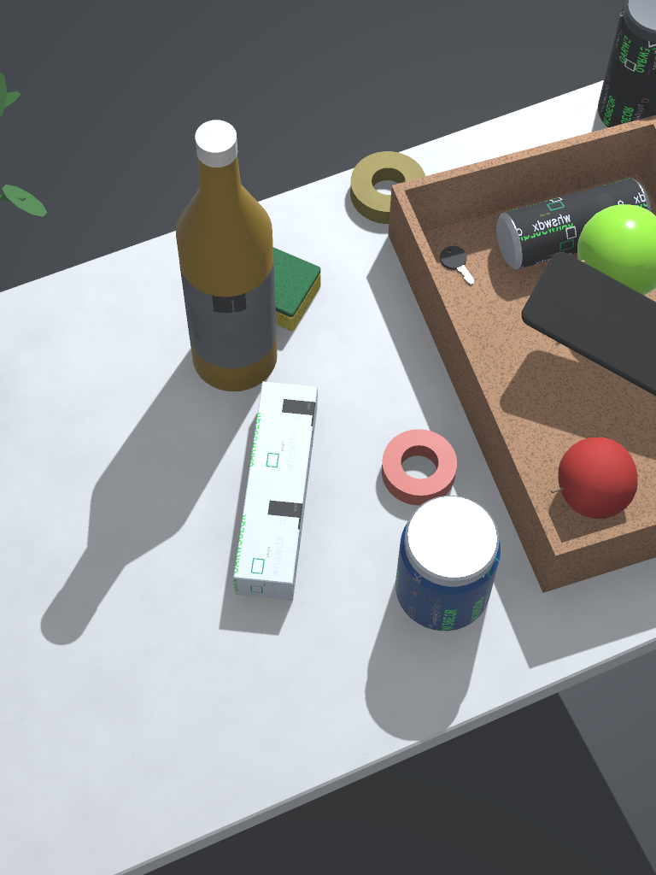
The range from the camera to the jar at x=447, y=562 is 1.16 m.
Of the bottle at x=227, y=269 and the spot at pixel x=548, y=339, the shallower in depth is the bottle at x=227, y=269.
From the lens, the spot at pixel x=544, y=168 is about 1.41 m away.
